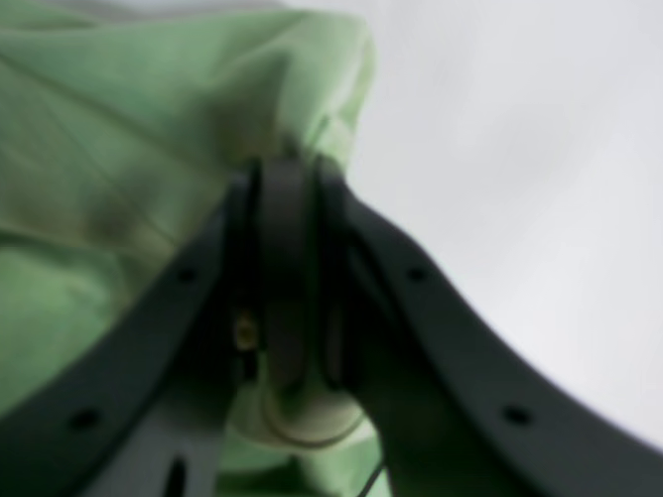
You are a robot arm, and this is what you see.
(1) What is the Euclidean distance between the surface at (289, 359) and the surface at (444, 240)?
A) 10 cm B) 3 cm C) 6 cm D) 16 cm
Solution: D
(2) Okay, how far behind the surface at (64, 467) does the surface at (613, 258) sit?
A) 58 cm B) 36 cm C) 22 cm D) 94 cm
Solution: C
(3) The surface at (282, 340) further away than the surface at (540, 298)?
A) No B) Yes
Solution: A
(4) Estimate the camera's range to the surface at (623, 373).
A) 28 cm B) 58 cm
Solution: A
